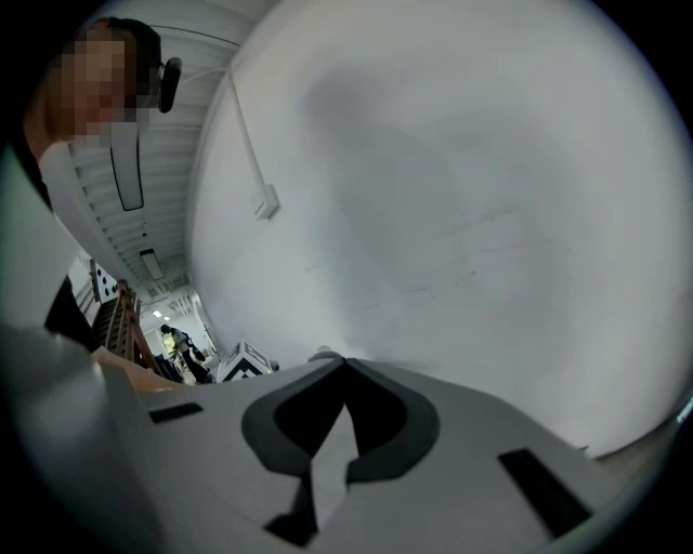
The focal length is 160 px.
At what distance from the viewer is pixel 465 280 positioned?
0.264 m

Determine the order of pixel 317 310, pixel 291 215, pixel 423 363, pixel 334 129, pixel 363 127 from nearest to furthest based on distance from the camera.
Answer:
pixel 363 127 → pixel 334 129 → pixel 423 363 → pixel 291 215 → pixel 317 310

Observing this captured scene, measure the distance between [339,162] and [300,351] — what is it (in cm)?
71.8

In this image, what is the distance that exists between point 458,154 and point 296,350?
0.852 metres

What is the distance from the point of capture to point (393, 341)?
39.1cm

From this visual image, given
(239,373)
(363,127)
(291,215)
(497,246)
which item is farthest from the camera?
(291,215)

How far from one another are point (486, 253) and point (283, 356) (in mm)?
975

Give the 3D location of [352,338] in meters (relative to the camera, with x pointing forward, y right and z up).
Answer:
(0.468, 0.012, -0.186)

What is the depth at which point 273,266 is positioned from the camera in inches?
22.87

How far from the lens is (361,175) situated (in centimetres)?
30.9

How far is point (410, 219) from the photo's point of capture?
28.6 centimetres

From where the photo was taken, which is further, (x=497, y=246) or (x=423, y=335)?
(x=423, y=335)

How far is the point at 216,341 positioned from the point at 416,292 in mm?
3728

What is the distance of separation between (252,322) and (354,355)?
76.0 cm

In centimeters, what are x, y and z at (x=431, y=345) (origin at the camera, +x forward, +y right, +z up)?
(33.7, 19.1, -16.1)

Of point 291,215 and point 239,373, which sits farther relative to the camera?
point 291,215

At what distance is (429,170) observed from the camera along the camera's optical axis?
24.0 cm

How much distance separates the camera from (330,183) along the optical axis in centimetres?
35.0

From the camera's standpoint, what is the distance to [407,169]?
258 millimetres

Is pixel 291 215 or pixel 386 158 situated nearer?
pixel 386 158

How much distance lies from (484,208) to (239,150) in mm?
848

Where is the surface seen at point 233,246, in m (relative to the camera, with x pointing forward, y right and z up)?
(0.752, -0.607, 0.157)

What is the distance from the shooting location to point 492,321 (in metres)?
0.251
